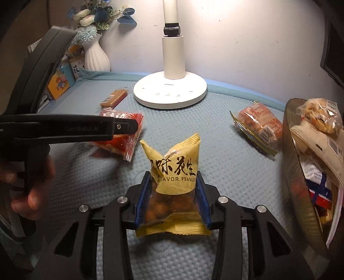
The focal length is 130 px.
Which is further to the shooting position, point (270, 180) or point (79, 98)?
point (79, 98)

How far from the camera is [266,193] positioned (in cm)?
12.1

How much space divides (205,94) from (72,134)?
246 mm

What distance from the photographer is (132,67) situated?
0.376m

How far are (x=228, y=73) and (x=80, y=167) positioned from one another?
0.372 metres

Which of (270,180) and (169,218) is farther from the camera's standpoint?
(270,180)

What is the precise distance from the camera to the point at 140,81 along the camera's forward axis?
0.275 metres

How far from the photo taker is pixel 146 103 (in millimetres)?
228

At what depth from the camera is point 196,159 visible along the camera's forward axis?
0.346 feet

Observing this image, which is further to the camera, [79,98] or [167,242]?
[79,98]

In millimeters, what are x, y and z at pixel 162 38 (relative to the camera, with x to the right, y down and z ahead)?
(-18, -207, 206)

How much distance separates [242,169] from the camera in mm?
146

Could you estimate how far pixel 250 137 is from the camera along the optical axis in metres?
0.161

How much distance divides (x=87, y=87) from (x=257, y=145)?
45.1cm

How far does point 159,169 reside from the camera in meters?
0.094

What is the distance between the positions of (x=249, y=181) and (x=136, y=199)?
130 millimetres

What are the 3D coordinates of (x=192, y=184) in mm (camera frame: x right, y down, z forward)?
(15, 31, 94)
